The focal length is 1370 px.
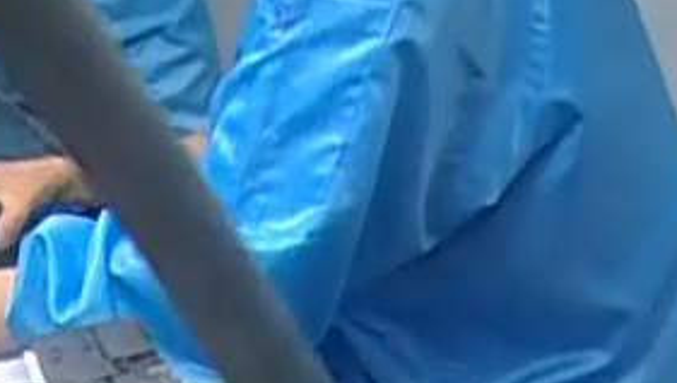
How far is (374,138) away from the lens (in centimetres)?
71.2

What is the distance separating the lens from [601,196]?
31.25 inches

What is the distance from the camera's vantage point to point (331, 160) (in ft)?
2.267

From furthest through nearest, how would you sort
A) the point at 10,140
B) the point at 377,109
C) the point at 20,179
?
1. the point at 10,140
2. the point at 20,179
3. the point at 377,109

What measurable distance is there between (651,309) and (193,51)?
983 mm

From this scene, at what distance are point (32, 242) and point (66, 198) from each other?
346mm

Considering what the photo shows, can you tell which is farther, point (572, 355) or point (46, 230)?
point (572, 355)

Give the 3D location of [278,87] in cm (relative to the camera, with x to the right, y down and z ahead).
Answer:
(-3.1, -5.3, 71.1)

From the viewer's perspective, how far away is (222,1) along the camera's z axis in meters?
1.761

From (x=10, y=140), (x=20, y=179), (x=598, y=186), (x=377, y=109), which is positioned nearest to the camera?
(x=377, y=109)

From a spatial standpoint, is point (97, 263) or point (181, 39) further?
point (181, 39)

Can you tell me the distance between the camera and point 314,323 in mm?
817

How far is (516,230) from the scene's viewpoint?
78.2cm

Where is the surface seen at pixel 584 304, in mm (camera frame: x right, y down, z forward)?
(145, 67, 823)

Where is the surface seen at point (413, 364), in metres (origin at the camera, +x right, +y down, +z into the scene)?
(0.045, 0.106, 0.841)

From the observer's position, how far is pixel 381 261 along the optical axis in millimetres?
782

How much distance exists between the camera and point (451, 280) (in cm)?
80.0

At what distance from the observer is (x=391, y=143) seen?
726 mm

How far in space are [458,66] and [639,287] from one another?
20.0cm

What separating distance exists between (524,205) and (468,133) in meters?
0.060

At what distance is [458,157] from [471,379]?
0.537 feet

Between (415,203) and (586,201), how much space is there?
103 mm

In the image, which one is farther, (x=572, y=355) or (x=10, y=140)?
(x=10, y=140)
